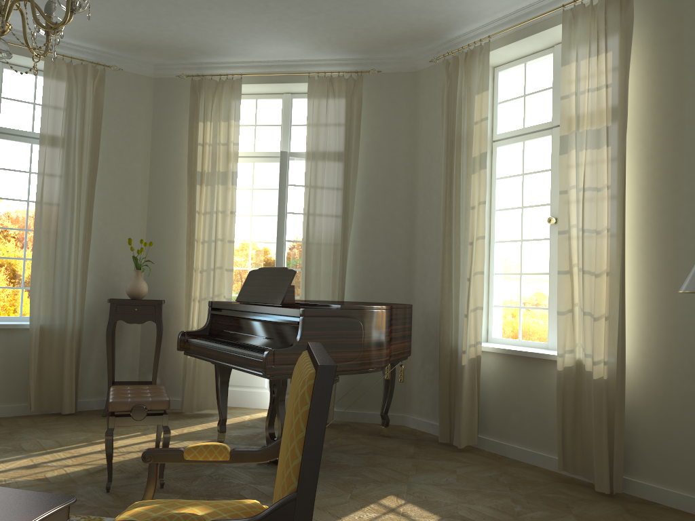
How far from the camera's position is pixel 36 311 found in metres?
5.60

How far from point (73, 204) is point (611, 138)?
4737 mm

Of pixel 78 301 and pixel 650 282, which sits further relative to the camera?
pixel 78 301

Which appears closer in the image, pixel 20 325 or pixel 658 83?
pixel 658 83

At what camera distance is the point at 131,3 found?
501 centimetres

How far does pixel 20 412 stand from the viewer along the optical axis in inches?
222

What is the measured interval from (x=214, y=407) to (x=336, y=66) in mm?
3660

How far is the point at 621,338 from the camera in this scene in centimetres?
396

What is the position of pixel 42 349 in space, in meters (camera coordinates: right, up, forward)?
(-2.89, -0.85, 5.70)

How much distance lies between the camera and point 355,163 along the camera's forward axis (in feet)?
19.3

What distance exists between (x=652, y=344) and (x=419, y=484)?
70.5 inches

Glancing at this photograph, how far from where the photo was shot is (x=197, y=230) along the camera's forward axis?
20.0 feet

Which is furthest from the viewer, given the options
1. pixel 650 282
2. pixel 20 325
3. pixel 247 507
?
pixel 20 325

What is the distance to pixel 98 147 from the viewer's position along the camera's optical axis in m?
5.93

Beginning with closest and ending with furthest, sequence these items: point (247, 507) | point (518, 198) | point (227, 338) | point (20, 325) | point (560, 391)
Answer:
point (247, 507)
point (560, 391)
point (227, 338)
point (518, 198)
point (20, 325)

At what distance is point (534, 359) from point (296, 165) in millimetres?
3074

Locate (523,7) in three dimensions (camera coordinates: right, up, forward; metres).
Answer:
(1.41, 2.03, 4.82)

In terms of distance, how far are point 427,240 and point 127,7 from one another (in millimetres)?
3325

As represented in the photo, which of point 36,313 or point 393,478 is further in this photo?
point 36,313

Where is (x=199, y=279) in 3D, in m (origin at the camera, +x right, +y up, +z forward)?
(-1.48, -0.19, 6.02)

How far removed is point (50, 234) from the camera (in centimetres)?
570

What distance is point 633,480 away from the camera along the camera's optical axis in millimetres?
3966

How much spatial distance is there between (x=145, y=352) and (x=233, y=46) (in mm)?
3236
